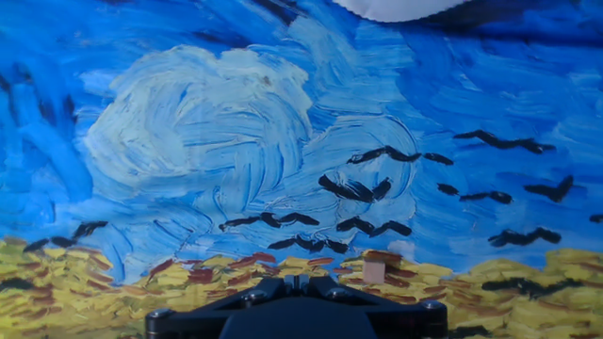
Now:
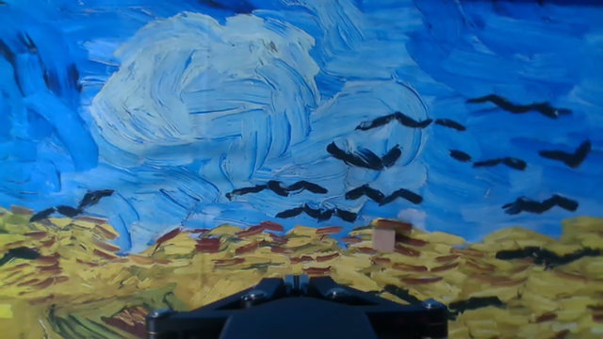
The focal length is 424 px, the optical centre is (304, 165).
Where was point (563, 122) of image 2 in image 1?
[547, 158]
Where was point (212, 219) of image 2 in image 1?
[205, 251]
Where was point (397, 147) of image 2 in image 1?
[387, 180]
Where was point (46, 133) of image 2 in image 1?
[41, 163]
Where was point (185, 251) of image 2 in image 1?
[178, 282]
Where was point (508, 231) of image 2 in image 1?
[494, 262]
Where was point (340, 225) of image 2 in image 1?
[331, 256]
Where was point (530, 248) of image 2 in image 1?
[515, 279]
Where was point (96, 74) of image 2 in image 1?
[91, 106]
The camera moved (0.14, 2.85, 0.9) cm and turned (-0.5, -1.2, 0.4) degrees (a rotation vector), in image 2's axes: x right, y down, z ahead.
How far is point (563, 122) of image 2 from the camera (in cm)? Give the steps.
Same point in image 1: (547, 158)
Lens distortion: small
With the camera's turn undone = (547, 158) rotated by (0.5, 1.2, -0.4) degrees = (559, 152)
Parallax in y = 152 − 122 = 30 px
Pixels from centre = 152 − 165 = -13 px
Depth = (focal length × move down − pixels from centre × move ahead) / parallax = (424 × 2.85 − (-13) × 0.9) / 30 = (1208.4 − (-11.7)) / 30 = 1220.1 / 30 = 40.7 cm
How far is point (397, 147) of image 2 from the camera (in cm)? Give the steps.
Same point in image 1: (387, 180)
Lens distortion: small
With the camera's turn undone = (387, 180) rotated by (0.5, 1.2, -0.4) degrees = (396, 176)
Parallax in y = 176 − 147 = 29 px
Pixels from centre = 176 − 165 = 11 px
Depth = (focal length × move down − pixels from centre × move ahead) / parallax = (424 × 2.85 − 11 × 0.9) / 29 = (1208.4 − 9.9) / 29 = 1198.5 / 29 = 41.3 cm
